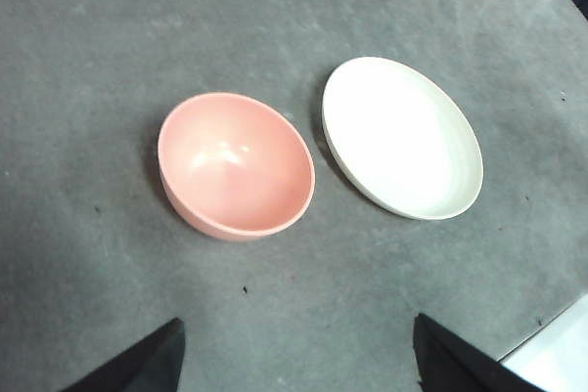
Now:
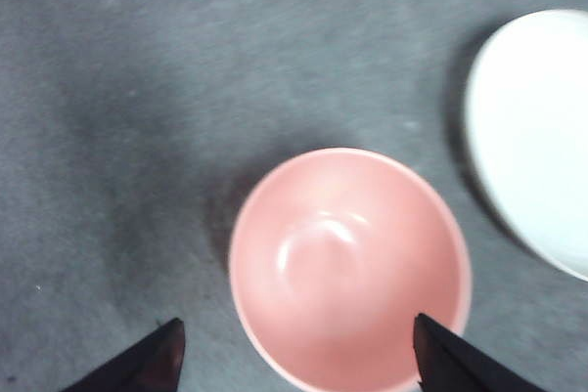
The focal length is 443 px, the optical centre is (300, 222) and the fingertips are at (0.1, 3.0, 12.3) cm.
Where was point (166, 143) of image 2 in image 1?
[113, 98]
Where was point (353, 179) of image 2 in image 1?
[243, 120]
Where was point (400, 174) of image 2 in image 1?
[276, 118]
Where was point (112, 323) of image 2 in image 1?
[61, 203]
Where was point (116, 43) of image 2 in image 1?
[81, 34]
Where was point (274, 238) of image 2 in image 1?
[187, 152]
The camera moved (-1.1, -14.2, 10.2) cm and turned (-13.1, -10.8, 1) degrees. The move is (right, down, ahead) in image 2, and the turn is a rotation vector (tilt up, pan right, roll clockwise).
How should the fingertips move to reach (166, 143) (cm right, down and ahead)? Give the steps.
In image 1: (113, 98)
Lens distortion: small
Without the rotation = (113, 98) rotated by (13.1, 10.8, -1) degrees = (190, -6)
Shift in y = -6 - 143 = -149 px
Pixels from centre = -6 - 222 = -228 px
Depth = (focal length * move down - pixels from centre * move ahead) / shift = (443 * (-14.2) - (-228) * 10.2) / (-149) = (-6290.6 - (-2325.6)) / (-149) = -3965 / (-149) = 26.6 cm
Right of the camera = (x - centre x) * depth / focal length = (166 - 300) * 26.6 / 443 = -8.0 cm
Down from the camera = (y - centre y) * depth / focal length = (143 - 222) * 26.6 / 443 = -4.7 cm
From the fingertips = (right, down, depth) - fingertips = (-8.0, -4.7, 26.6) - (0.1, 3.0, 12.3) = (-8.1, -7.7, 14.3) cm
Between the fingers? no
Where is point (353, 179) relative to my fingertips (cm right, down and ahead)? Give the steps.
In image 1: (243, 120)
Lens distortion: small
Without the rotation = (243, 120) rotated by (13.1, 10.8, -1) degrees = (323, 7)
Shift in y = 7 - 179 = -172 px
Pixels from centre = 7 - 222 = -215 px
Depth = (focal length * move down - pixels from centre * move ahead) / shift = (443 * (-14.2) - (-215) * 10.2) / (-172) = (-6290.6 - (-2193)) / (-172) = -4097.6 / (-172) = 23.8 cm
Right of the camera = (x - centre x) * depth / focal length = (353 - 300) * 23.8 / 443 = 2.8 cm
Down from the camera = (y - centre y) * depth / focal length = (179 - 222) * 23.8 / 443 = -2.3 cm
From the fingertips = (right, down, depth) - fingertips = (2.8, -2.3, 23.8) - (0.1, 3.0, 12.3) = (2.7, -5.3, 11.5) cm
Between the fingers? no
